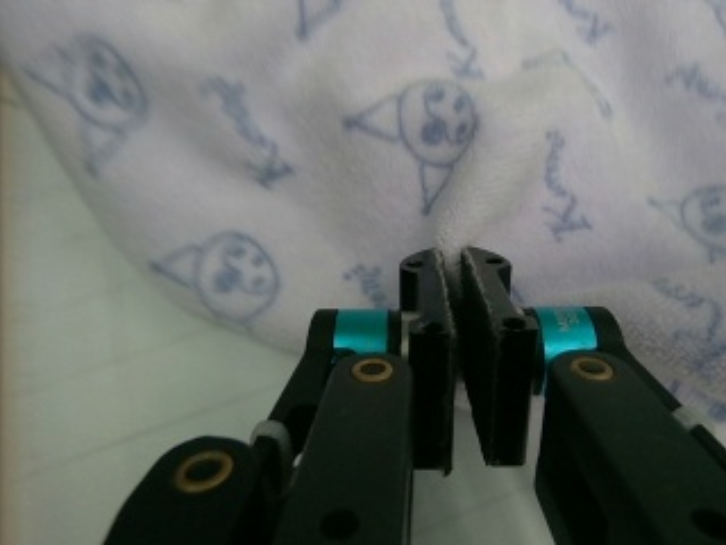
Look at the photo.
<question>How far does the camera sit from the spot at (559, 448)?
(a) 2 cm
(b) 7 cm
(c) 4 cm</question>
<answer>(b) 7 cm</answer>
<question>From where the camera stands, is the spot at (500, 489) or the spot at (305, 116) closer?
(a) the spot at (500, 489)
(b) the spot at (305, 116)</question>
<answer>(a) the spot at (500, 489)</answer>
<question>The spot at (334, 260) to the spot at (595, 396), how far?
(a) 8 cm
(b) 12 cm</question>
<answer>(a) 8 cm</answer>
<question>Check which of the spot at (334, 260) and the spot at (595, 396) is farther from the camera.
(a) the spot at (334, 260)
(b) the spot at (595, 396)</question>
<answer>(a) the spot at (334, 260)</answer>
